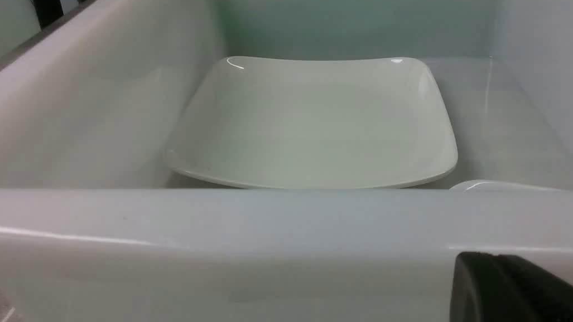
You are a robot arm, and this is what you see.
Range to the surface at (1, 24)?
Options: 983 millimeters | 2098 millimeters
2098 millimeters
Range to the surface at (419, 53)?
Options: 607 millimeters | 1138 millimeters
607 millimeters
Range to the surface at (449, 15)?
Options: 1187 millimeters | 579 millimeters | 283 millimeters
579 millimeters
Range to the surface at (230, 17)?
Options: 425 millimeters | 608 millimeters | 1241 millimeters | 868 millimeters
608 millimeters
Range to the surface at (356, 120)?
Options: 314 millimeters | 703 millimeters | 470 millimeters
470 millimeters
Range to the surface at (314, 130)?
Options: 708 millimeters | 459 millimeters | 297 millimeters
459 millimeters
If I drew a straight line from the surface at (359, 74) to the surface at (356, 120), how long would it be?
Options: 86 millimeters | 49 millimeters
86 millimeters
Could you estimate how far the surface at (359, 74) is from the camera?
Options: 967 millimeters | 536 millimeters | 165 millimeters | 297 millimeters
536 millimeters
